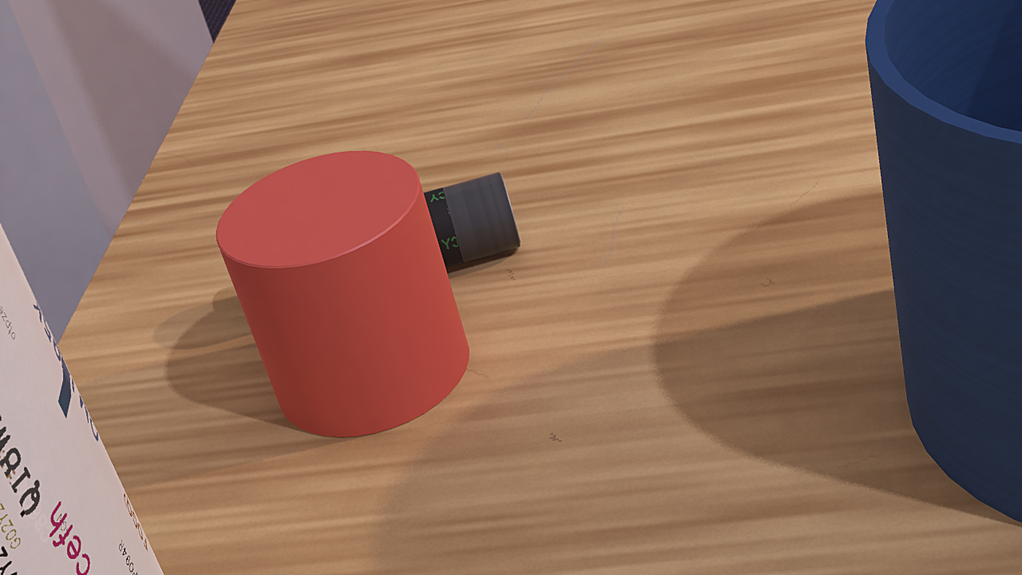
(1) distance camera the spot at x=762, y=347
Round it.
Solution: Approximately 34 centimeters.
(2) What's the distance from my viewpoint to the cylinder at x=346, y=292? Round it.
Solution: Approximately 33 centimeters.
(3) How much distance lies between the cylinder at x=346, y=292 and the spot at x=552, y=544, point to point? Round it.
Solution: Approximately 6 centimeters.
